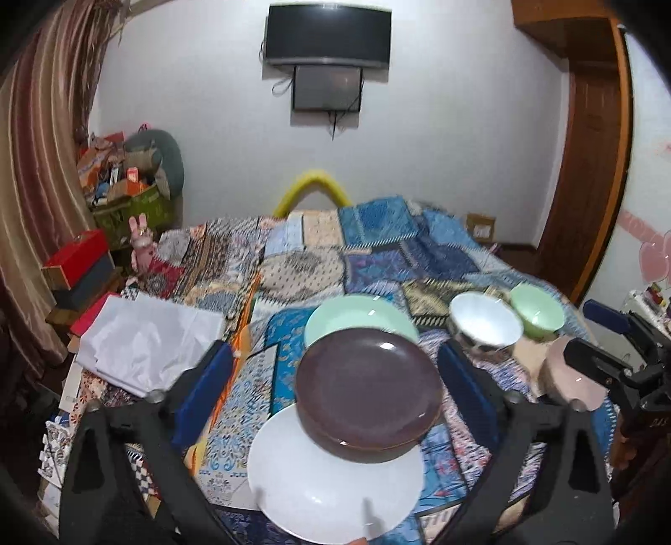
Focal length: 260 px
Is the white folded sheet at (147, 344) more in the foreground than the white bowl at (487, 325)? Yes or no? no
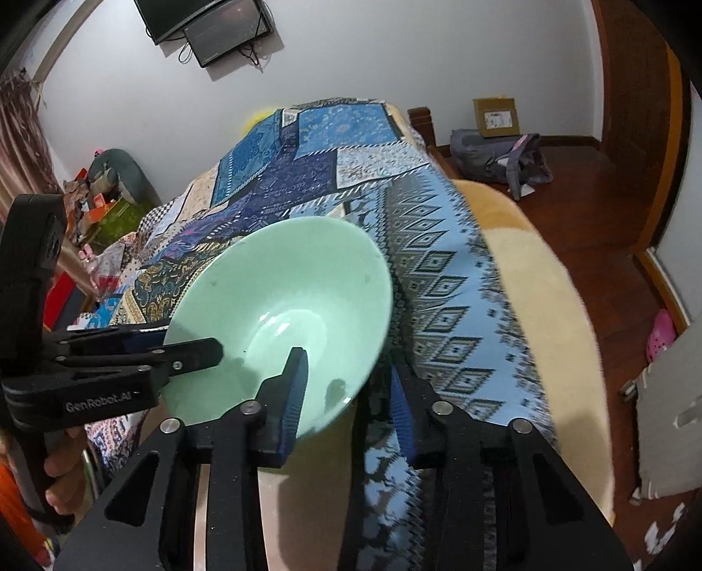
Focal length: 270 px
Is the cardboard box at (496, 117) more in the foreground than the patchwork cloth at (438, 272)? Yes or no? no
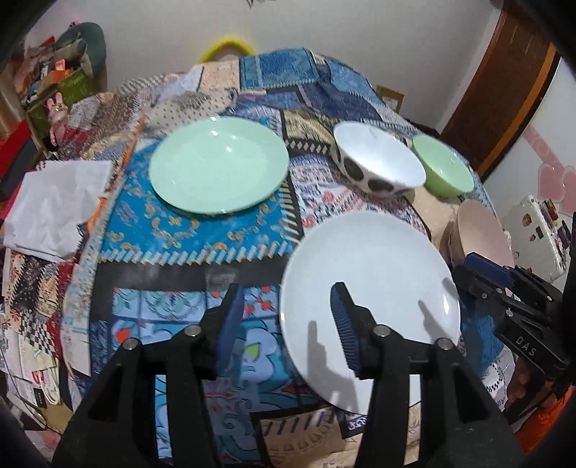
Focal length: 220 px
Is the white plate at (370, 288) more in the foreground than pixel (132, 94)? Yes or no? yes
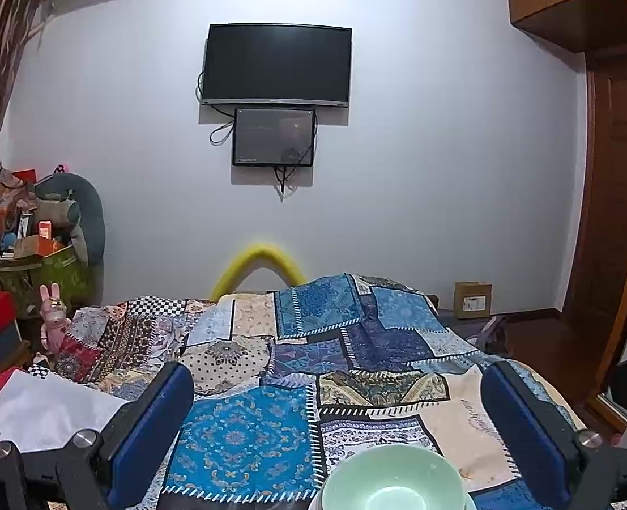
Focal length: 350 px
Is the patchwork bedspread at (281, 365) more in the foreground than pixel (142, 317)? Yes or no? yes
